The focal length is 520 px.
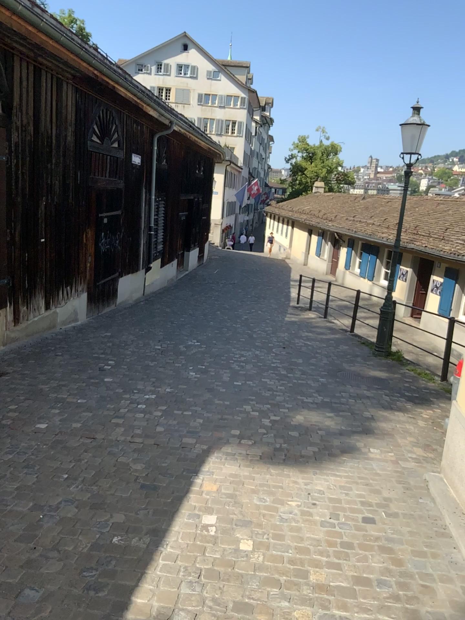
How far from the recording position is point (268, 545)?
109 inches

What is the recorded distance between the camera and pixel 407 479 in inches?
150

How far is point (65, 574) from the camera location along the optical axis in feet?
8.00

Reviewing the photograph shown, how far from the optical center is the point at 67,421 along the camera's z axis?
14.7 feet

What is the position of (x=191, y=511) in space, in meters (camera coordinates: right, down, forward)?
(-0.25, 1.21, 3.09)

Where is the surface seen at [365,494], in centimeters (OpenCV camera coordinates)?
(89, 125, 348)

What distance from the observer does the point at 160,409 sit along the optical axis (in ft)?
16.4

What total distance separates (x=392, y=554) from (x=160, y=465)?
5.57 ft

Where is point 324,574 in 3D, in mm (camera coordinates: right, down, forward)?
(448, 1309, 2551)

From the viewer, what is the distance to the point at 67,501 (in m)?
3.12

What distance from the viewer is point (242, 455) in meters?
4.02

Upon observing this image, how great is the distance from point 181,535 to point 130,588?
494 mm

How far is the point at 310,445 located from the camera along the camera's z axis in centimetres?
435

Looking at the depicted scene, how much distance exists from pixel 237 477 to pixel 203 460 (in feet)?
1.21

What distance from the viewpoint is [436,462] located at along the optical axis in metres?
4.25
